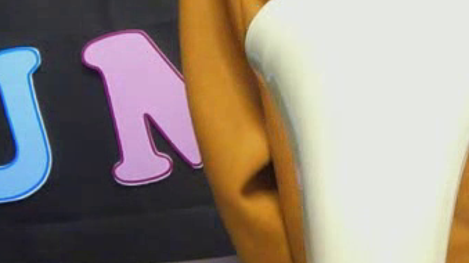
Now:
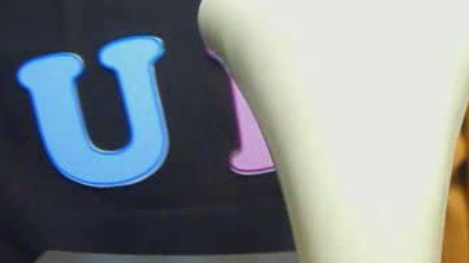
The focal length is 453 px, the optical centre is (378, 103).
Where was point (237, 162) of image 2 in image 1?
[120, 173]
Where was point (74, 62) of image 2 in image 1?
out of view
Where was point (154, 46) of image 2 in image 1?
[32, 57]
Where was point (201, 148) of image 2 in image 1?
[81, 160]
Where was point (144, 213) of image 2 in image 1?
[32, 228]
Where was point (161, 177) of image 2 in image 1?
[47, 191]
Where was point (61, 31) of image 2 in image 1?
out of view
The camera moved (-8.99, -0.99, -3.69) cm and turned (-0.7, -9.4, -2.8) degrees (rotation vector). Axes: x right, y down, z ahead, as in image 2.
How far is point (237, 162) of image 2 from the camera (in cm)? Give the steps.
Match in image 1: (120, 173)
Lens distortion: too large to triangulate
Depth by eye ≈ 84.3 cm
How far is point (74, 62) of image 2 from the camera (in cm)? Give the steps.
Match in image 1: out of view, so can't triangulate
Depth by eye ≈ 72.8 cm
